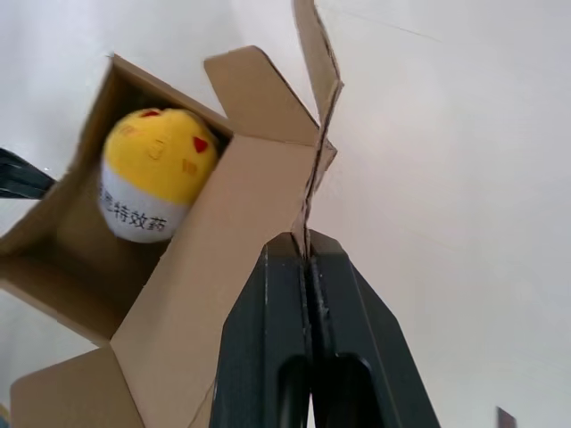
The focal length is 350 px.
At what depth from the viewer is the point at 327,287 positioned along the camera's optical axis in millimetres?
66

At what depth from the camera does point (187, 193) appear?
0.206 metres

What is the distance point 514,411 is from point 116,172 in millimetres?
256

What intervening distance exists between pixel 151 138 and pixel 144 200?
3.5 centimetres

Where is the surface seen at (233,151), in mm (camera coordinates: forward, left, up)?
(208, 28, 37)

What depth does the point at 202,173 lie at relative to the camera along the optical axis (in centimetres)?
21.0

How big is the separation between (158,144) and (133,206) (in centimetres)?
3.9

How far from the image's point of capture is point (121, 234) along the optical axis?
0.710 feet

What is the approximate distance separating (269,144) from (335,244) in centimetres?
11.4

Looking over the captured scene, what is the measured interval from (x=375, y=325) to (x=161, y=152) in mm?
168

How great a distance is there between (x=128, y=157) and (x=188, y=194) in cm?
3.9

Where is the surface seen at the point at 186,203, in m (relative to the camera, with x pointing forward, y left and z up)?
(0.208, 0.055, 0.006)

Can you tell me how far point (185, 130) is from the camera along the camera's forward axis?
0.203 metres

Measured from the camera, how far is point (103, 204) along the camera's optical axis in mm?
213

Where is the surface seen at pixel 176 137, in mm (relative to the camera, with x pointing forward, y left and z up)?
(201, 60, 43)

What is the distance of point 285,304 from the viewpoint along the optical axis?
63mm

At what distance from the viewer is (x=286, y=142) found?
0.580 ft

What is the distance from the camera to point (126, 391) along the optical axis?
0.164 metres
